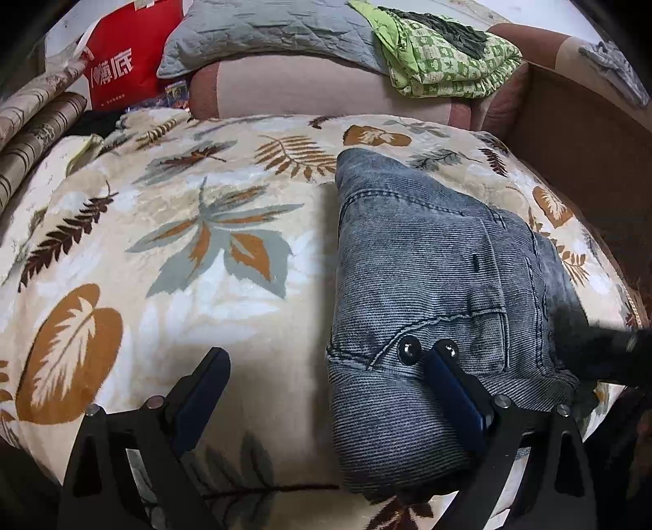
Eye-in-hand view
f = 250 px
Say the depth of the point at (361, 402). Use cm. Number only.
8.8
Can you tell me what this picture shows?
A folded piece of denim clothing lies on a cream cover printed with leaves, with cushions and other fabrics behind it and black gripper parts in the foreground.
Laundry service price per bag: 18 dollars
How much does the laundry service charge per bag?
The laundry service charges 18 dollars per bag.
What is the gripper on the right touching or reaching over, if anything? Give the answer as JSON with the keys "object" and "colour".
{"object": "folded denim garment", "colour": "blue-grey"}
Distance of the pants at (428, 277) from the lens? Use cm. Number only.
11.7
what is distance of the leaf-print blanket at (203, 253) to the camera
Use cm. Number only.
17.3
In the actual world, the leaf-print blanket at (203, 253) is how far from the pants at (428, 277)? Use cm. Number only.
15.5
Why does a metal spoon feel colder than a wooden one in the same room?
Metal conducts heat away from your hand faster than wood does.
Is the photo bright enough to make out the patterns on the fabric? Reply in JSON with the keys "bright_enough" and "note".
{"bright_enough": true, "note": "The printed pattern on the fabric is clearly visible."}
